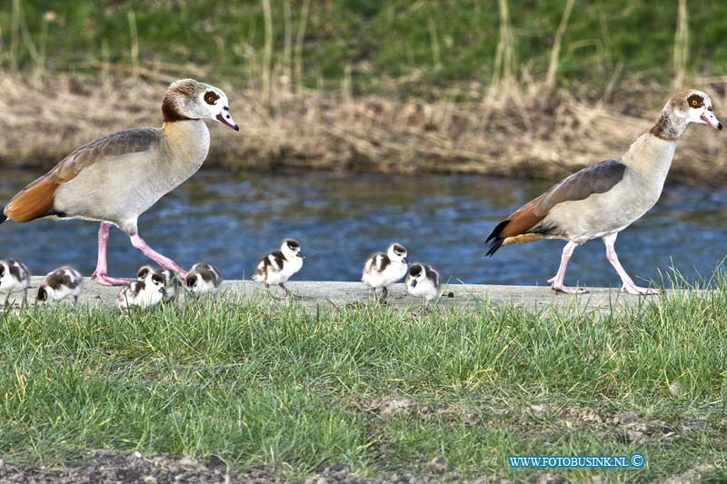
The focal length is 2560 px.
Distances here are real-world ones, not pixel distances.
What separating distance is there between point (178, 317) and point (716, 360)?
326 centimetres

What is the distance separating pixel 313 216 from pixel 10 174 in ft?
22.8

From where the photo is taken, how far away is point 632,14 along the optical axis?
49594 millimetres

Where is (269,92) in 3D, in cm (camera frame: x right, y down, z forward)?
(-161, -257, 4384)

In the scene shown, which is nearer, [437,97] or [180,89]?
[180,89]

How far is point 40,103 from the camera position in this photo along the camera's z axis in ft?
145

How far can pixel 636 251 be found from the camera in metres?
34.3

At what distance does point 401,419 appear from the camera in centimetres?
1266

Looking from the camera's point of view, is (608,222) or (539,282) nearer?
(608,222)

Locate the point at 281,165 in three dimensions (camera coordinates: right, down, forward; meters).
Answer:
(-1.42, -1.32, 44.09)

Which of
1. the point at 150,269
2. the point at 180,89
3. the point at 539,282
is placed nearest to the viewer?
the point at 150,269

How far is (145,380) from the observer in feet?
45.1

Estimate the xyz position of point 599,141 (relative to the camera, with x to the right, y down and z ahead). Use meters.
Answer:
(3.77, -1.61, 40.81)

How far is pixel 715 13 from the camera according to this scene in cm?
4944

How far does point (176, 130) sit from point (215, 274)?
9.55 ft

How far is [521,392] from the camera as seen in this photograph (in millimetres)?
13375

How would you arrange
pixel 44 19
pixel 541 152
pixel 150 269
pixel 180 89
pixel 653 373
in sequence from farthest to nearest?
pixel 44 19
pixel 541 152
pixel 180 89
pixel 150 269
pixel 653 373

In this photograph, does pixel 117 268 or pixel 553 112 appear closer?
pixel 117 268

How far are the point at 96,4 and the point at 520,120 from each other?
556 inches

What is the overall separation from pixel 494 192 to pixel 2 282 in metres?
24.4

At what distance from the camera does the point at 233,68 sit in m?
48.5

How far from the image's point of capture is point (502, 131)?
142 feet

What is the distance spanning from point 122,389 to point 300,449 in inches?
67.2
